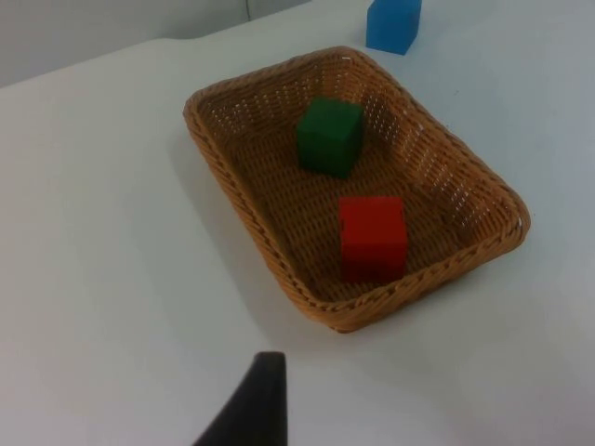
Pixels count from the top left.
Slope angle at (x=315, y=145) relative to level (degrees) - 90°
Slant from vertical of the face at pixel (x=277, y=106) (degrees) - 17°
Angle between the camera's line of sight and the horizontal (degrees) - 49°
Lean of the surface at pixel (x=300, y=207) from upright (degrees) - 90°
